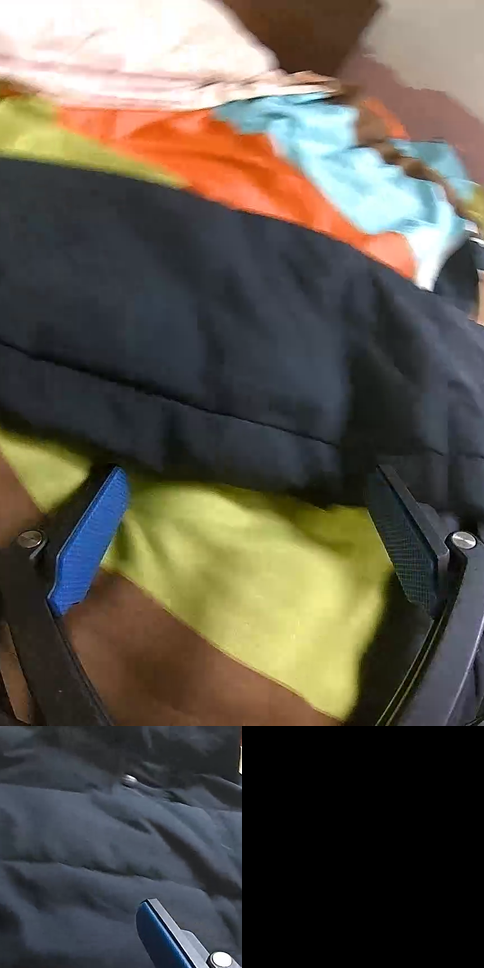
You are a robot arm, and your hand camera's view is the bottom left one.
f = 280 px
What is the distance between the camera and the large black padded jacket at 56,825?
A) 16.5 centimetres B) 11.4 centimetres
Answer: A) 16.5 centimetres
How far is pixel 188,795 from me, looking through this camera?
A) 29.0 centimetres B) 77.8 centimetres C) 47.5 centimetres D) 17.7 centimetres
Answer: A) 29.0 centimetres
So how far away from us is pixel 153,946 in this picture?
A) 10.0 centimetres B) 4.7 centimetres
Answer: A) 10.0 centimetres
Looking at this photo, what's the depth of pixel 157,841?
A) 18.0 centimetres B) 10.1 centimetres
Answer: A) 18.0 centimetres
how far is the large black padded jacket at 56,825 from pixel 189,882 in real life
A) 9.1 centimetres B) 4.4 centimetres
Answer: A) 9.1 centimetres
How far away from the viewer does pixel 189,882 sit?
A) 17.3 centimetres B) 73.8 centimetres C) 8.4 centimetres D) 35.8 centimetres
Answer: A) 17.3 centimetres
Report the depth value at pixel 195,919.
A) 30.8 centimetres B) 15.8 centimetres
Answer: B) 15.8 centimetres
